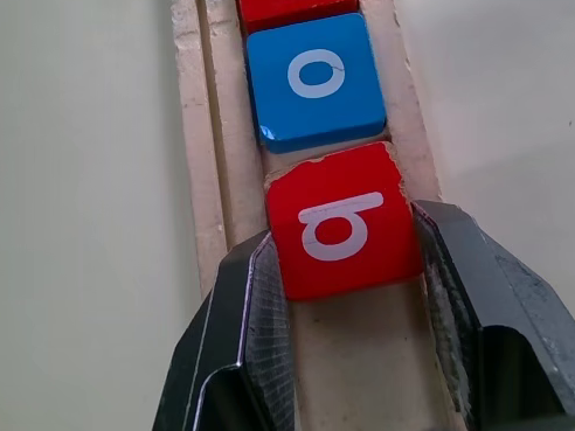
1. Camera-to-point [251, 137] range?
11.7 centimeters
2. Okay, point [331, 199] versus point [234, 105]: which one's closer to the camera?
point [331, 199]
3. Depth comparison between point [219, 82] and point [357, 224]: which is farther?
point [219, 82]
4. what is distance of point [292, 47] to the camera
11.5 centimeters
